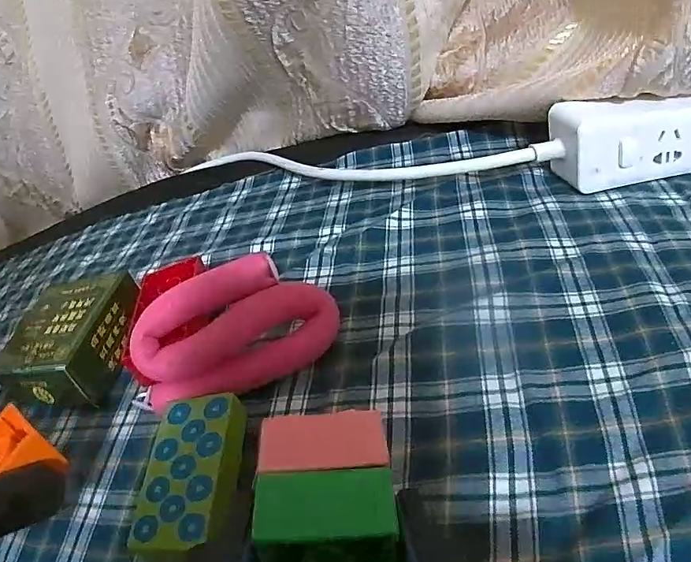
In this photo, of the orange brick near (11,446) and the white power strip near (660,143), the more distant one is the white power strip.
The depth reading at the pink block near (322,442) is 11.4 centimeters.
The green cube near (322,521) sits 9.4 centimeters from the camera.
